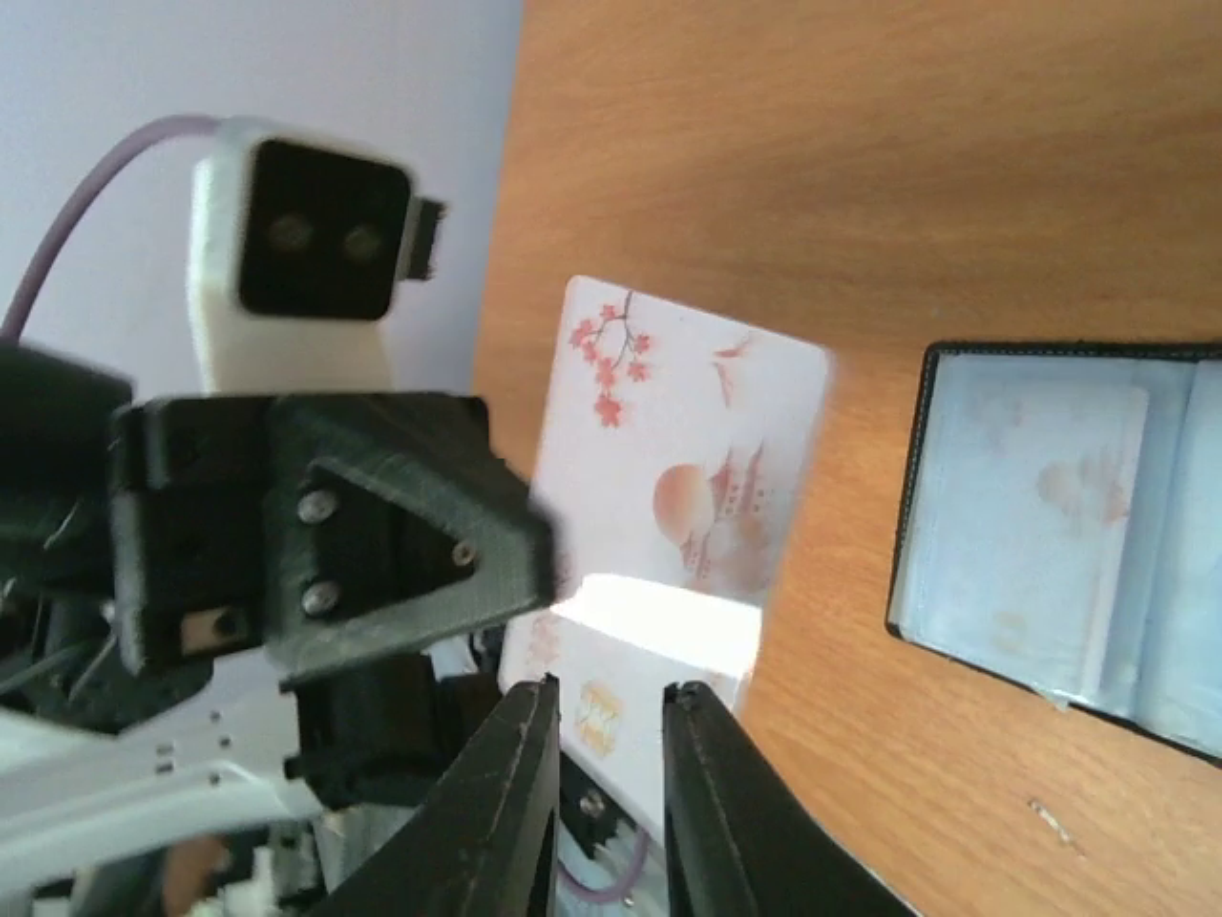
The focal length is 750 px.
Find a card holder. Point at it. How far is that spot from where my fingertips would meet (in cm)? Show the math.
Where the fingertips would meet: at (610, 719), depth ≈ 9.5 cm
Card holder: at (1058, 562), depth ≈ 21.3 cm
Forward = object depth - fingertip depth = 21.3 - 9.5 = 11.8 cm
Right of the fingertips ≈ 12.9 cm
Down from the fingertips ≈ -0.3 cm
Total distance = √(forward² + right² + down²) = √(11.8² + 12.9² + (-0.3)²) = 17.5 cm
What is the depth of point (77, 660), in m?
0.26
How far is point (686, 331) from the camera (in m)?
0.11
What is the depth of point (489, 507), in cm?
14.4
